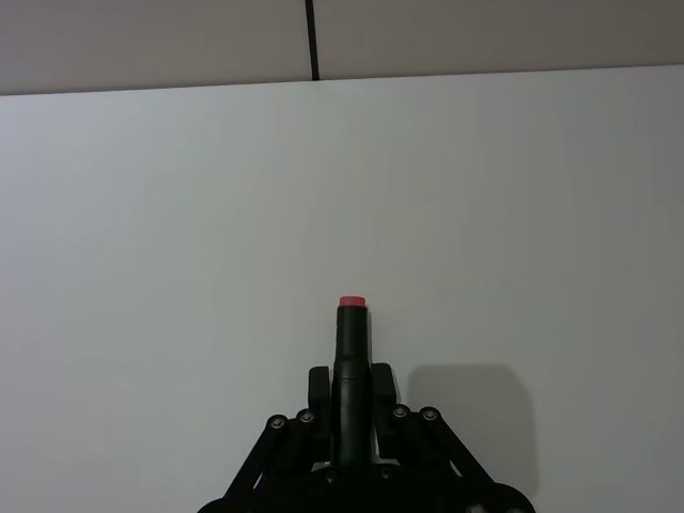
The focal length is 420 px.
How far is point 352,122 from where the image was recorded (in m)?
0.241

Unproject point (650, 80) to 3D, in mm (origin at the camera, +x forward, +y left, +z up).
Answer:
(250, -187, 106)

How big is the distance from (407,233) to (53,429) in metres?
0.184

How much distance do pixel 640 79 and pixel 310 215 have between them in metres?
0.216

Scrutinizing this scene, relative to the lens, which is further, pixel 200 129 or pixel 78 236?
pixel 200 129

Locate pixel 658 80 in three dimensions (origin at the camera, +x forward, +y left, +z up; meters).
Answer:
(0.250, -0.192, 0.106)

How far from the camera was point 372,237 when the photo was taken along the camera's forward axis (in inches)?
8.35

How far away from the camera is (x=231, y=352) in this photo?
0.629 feet

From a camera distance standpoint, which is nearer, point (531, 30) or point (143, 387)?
point (143, 387)

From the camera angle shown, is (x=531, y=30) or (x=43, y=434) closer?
(x=43, y=434)

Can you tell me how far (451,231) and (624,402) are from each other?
0.104 m

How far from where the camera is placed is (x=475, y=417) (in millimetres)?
174

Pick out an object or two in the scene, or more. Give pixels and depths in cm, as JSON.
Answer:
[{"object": "pen", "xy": [352, 331], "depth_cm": 16.9}]

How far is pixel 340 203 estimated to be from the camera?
0.220m

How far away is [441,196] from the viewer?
22.1cm

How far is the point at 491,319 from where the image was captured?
19.2 centimetres

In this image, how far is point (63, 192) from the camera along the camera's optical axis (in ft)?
0.748

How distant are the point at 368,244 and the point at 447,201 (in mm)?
48
